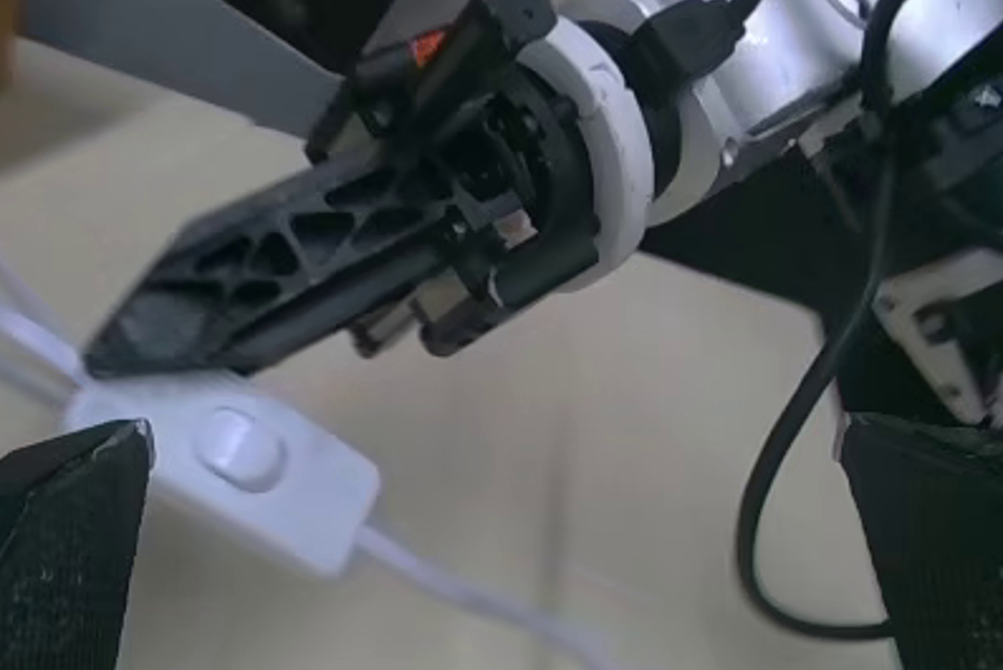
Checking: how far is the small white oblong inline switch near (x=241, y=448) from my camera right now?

The small white oblong inline switch near (x=241, y=448) sits about 16.9 centimeters away.

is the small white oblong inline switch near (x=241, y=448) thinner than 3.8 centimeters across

Yes.

